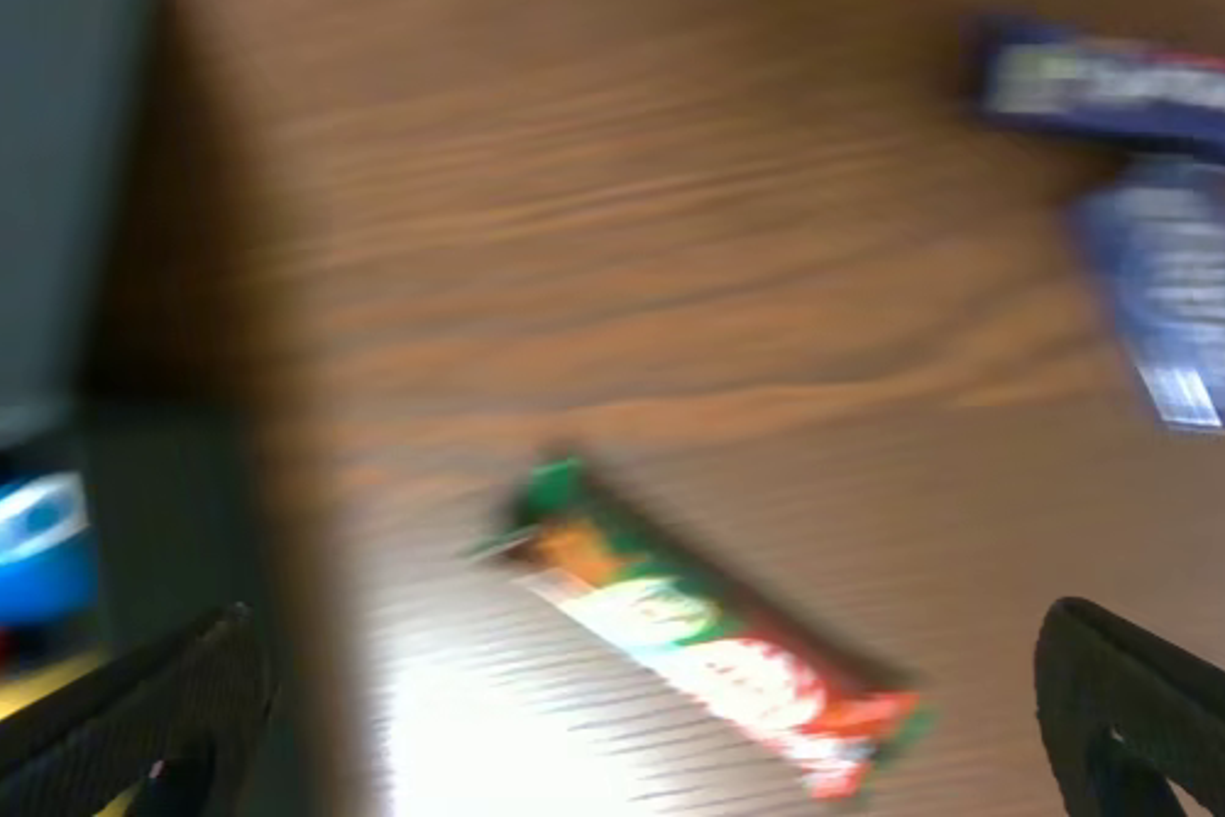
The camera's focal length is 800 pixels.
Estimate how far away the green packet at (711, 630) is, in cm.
26.0
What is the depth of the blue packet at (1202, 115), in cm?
23.3
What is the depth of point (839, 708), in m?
0.245
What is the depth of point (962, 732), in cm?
25.7
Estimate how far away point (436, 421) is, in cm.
25.9
